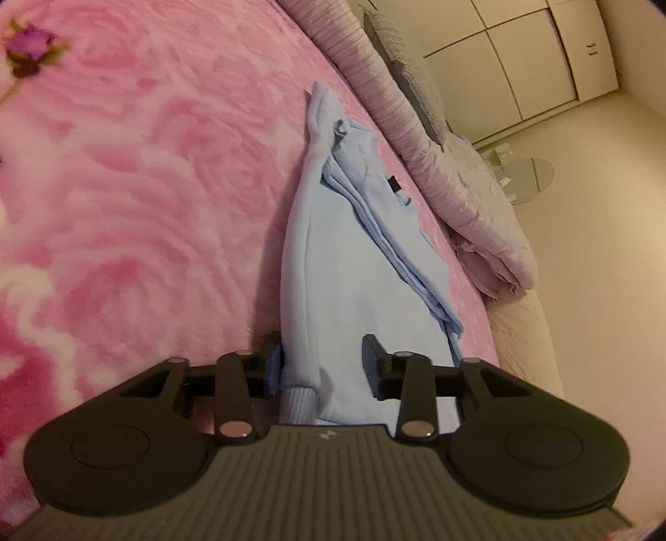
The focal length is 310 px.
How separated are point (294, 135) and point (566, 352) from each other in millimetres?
1534

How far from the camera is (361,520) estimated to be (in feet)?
0.122

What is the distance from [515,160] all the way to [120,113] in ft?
7.861

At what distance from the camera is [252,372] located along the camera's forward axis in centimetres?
9.4

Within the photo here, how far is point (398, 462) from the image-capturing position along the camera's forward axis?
5.1 centimetres

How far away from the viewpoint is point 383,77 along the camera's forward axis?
0.628 meters

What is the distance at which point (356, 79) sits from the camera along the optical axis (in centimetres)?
62.5

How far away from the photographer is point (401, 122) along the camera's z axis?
2.317ft

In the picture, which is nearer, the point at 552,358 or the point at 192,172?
the point at 192,172

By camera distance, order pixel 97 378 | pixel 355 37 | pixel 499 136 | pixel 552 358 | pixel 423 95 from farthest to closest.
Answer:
pixel 499 136, pixel 552 358, pixel 423 95, pixel 355 37, pixel 97 378

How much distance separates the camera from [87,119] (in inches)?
3.71

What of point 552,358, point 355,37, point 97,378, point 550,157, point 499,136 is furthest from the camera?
point 499,136

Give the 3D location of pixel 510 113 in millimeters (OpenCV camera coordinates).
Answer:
(1443, -1223, 1914)

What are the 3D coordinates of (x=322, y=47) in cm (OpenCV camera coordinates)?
(-1.2, -49.6, 56.8)

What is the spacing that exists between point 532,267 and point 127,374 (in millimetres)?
1389

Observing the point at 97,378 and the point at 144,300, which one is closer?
the point at 97,378

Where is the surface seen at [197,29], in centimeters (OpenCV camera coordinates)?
(-12.2, -22.4, 20.7)

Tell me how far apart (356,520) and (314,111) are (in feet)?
1.265

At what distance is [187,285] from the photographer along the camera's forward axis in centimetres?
12.1

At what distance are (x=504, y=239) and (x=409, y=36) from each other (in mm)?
1533

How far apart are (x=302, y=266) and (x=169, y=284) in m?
0.078

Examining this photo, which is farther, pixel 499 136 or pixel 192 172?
pixel 499 136

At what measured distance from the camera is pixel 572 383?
1025mm
